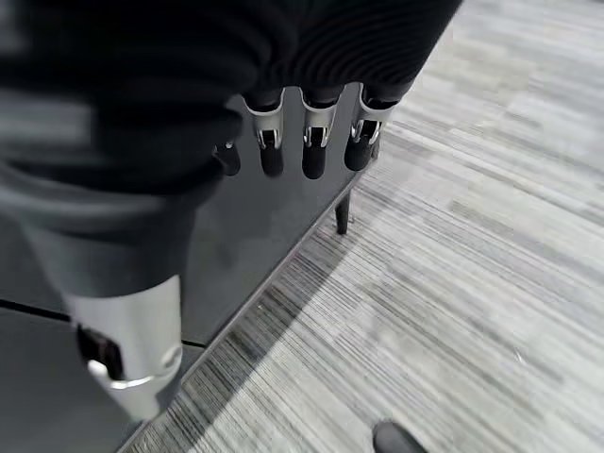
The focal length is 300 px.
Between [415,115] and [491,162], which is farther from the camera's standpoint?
[415,115]

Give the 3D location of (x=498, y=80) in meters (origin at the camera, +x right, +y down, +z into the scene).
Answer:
(0.598, -0.453, 0.848)

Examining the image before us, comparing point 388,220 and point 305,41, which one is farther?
point 388,220

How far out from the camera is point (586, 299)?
1.833 ft

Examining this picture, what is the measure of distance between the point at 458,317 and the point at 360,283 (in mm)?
194

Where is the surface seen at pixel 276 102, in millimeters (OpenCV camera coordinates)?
(-5, -64, 139)

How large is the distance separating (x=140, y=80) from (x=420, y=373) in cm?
63.2

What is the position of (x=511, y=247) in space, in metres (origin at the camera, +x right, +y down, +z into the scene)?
(0.473, 0.014, 0.637)

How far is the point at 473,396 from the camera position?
52.1 centimetres

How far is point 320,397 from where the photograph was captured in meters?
0.572

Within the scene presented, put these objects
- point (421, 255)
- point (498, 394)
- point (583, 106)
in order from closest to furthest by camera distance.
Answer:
point (498, 394) → point (421, 255) → point (583, 106)

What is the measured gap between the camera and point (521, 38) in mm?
903

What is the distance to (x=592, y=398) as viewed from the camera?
1.601 ft

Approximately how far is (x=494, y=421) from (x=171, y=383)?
0.617 metres

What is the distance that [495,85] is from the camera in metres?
0.843

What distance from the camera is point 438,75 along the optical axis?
0.897 m

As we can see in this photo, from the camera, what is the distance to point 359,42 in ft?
0.232

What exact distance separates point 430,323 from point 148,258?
63.0cm

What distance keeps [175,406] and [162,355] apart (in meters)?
0.647

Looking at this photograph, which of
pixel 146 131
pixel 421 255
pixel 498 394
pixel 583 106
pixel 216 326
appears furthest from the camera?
pixel 583 106

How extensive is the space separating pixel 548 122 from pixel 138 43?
1.034m

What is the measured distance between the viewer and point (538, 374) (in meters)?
0.519

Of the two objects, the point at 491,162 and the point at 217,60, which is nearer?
the point at 217,60
